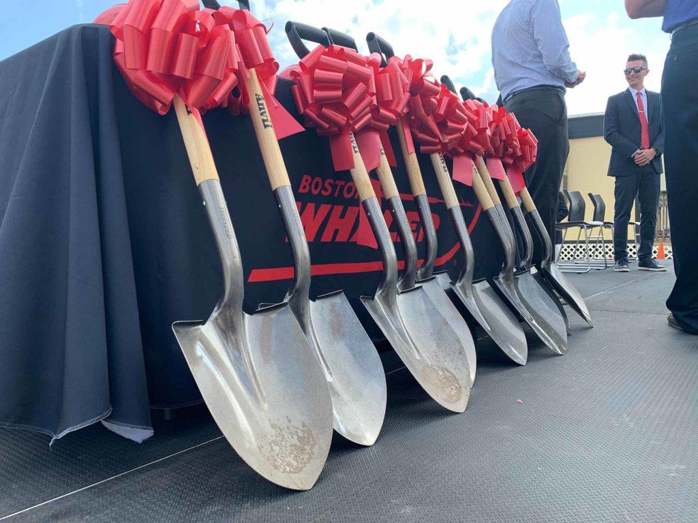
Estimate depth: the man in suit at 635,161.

4.04 meters

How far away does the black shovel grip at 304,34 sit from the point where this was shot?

1.61 meters

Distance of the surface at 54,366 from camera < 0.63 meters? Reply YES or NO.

NO

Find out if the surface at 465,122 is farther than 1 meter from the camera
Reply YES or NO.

YES

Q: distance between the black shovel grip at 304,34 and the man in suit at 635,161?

3.22 meters

